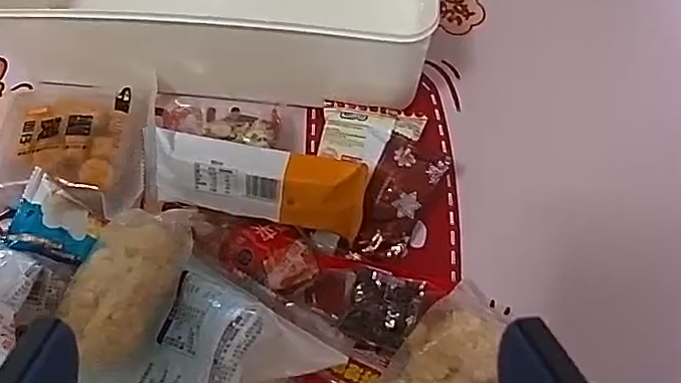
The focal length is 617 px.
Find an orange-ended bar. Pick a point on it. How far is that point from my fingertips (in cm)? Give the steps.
Where the fingertips would meet: pixel (291, 325), depth ≈ 12.9 cm
Orange-ended bar: pixel (261, 181), depth ≈ 33.1 cm
Forward = object depth − fingertip depth = 33.1 − 12.9 = 20.2 cm
Right of the fingertips ≈ -1.5 cm
Down from the fingertips ≈ -2.3 cm
Distance = √(forward² + right² + down²) = √(20.2² + (-1.5)² + (-2.3)²) = 20.4 cm
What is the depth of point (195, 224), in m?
0.36
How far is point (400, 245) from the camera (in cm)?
35.2
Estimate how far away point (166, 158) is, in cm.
34.1
